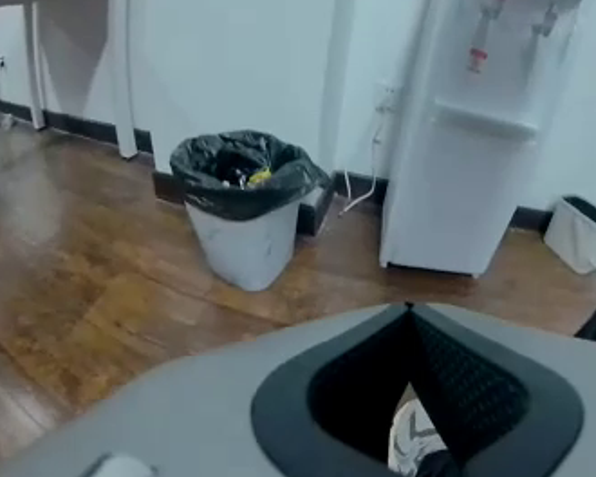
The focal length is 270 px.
depth check: the point at (226, 138) beyond the point at (188, 125)?
Answer: no
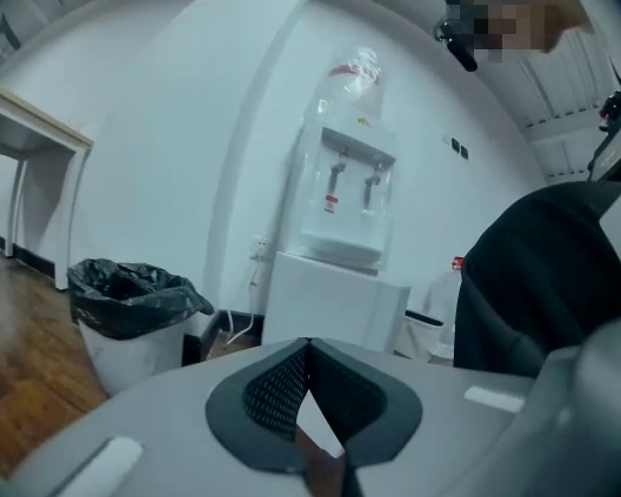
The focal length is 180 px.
depth check: the point at (335, 180) beyond the point at (252, 311)?
Answer: no
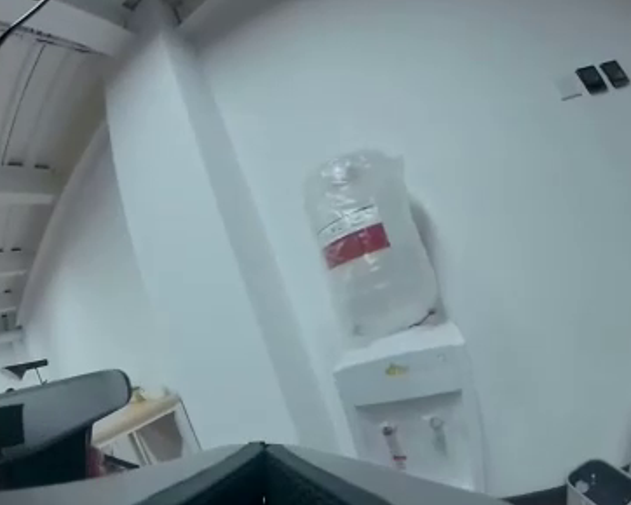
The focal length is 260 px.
depth check: the dispenser at (413, 397) beyond the point at (339, 218)?
Answer: no
